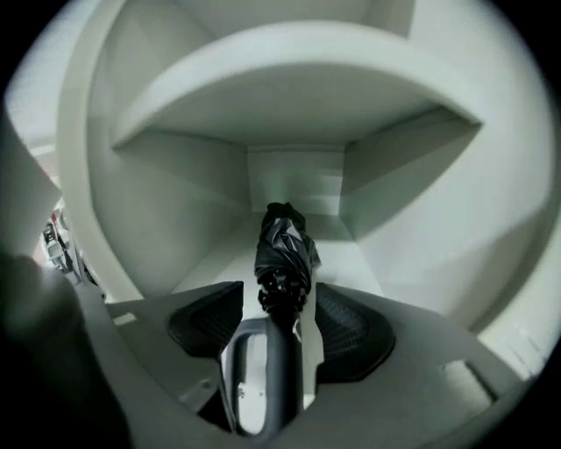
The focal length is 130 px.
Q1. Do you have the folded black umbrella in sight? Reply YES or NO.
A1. YES

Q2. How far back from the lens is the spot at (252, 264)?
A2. Roughly 20.2 centimeters

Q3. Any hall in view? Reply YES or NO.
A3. NO

